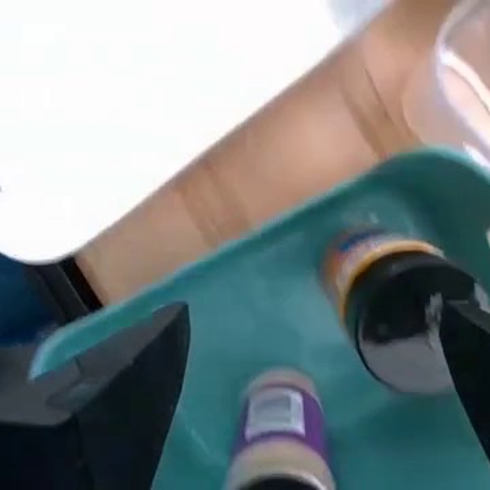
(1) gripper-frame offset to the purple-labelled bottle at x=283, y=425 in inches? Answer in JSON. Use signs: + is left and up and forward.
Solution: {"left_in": 0.3, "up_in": -3.4, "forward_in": 2.3}
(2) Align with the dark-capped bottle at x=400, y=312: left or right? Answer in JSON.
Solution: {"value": "right"}
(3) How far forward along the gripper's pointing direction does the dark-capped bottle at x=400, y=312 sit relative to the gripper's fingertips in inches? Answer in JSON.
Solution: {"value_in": 1.1}
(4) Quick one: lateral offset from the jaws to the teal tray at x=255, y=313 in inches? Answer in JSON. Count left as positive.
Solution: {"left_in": 0.9}
